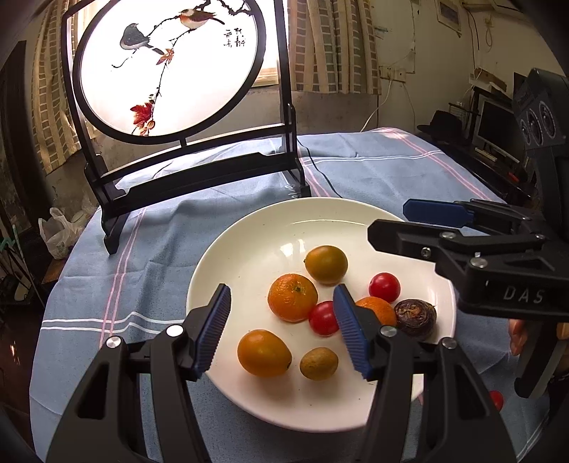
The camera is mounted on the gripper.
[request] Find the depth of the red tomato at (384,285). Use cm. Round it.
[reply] 18cm.
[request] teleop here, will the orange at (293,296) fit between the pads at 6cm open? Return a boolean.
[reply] True
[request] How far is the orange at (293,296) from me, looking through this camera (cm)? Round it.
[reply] 17cm.
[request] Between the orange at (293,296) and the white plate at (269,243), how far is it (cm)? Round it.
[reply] 10cm.
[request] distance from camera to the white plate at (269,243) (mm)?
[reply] 260mm.
